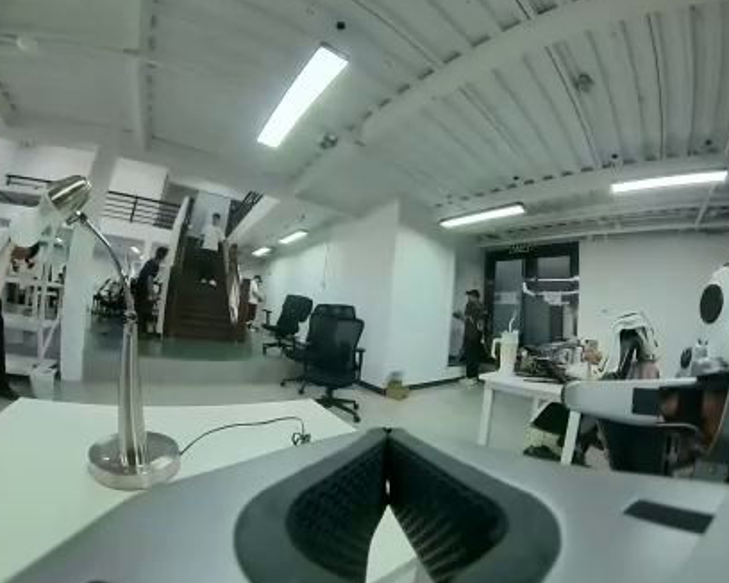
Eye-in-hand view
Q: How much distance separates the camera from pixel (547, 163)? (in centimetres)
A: Somewhere near 246.9 centimetres.
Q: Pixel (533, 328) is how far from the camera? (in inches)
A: The camera is 66.5 inches from pixel (533, 328).
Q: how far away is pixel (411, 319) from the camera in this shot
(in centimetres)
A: Looks like 387.5 centimetres.
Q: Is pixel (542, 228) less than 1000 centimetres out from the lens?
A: Yes.
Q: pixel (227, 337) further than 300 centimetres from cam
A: Yes.
